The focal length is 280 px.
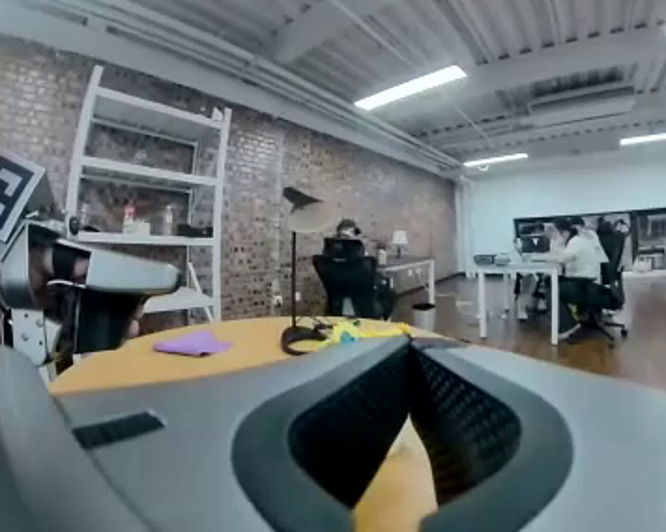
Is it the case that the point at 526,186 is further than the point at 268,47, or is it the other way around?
the point at 526,186

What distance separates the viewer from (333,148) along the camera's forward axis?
3640 millimetres

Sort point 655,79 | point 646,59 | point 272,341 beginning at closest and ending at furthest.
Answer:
point 272,341, point 646,59, point 655,79

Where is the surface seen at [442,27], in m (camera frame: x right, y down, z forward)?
(0.919, -2.201, 1.893)

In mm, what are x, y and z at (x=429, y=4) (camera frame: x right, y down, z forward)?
(698, -2174, 1643)

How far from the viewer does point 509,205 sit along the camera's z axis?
4.86m

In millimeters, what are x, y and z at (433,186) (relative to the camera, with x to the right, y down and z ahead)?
(2092, -1657, 5570)

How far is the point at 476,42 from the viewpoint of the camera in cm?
200.1

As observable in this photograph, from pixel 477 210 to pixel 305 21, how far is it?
499.2cm

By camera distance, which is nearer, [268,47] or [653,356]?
[653,356]

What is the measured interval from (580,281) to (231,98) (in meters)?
3.84

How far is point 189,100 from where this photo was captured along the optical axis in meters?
2.38

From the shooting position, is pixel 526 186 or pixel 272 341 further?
pixel 526 186

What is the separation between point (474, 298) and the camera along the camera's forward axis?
168.35 inches

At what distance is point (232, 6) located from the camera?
74.60 inches

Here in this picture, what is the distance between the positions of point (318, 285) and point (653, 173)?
593.5cm

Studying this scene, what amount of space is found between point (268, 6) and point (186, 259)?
233.6 centimetres

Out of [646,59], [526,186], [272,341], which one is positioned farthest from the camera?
[526,186]

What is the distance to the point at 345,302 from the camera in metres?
2.40

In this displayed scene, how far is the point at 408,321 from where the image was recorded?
340.1 centimetres

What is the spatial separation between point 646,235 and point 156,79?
24.544 feet

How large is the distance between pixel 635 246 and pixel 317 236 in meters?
5.66

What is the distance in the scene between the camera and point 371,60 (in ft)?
8.59
